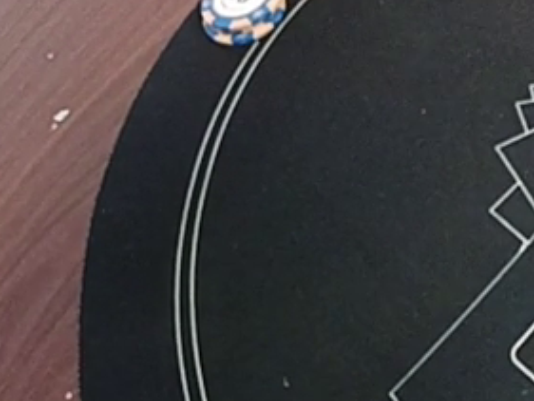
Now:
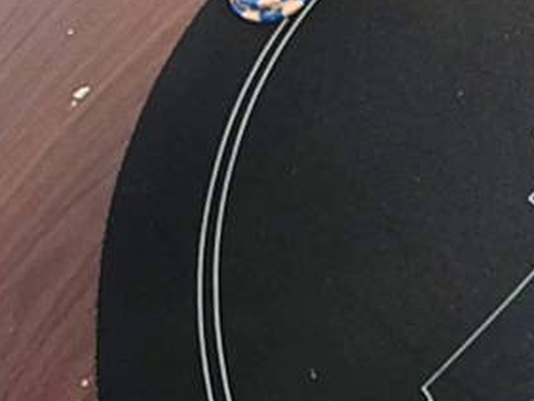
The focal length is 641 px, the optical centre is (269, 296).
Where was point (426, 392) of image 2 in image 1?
[394, 397]
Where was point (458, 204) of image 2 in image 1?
[422, 217]
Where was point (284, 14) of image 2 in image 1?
[254, 37]
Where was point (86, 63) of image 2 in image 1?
[66, 86]
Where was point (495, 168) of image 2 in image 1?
[456, 182]
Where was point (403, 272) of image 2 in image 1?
[370, 284]
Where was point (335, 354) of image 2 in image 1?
[306, 363]
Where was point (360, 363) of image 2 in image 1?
[330, 372]
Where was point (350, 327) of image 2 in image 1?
[320, 337]
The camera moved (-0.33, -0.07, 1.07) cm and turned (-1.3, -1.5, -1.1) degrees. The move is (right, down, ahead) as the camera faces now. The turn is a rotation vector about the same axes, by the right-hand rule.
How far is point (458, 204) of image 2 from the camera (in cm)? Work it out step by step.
Match in image 1: (422, 217)
Lens distortion: too large to triangulate
Depth ≈ 20.9 cm
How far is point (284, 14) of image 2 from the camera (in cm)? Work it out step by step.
Match in image 1: (254, 37)
Lens distortion: too large to triangulate
Depth ≈ 25.7 cm
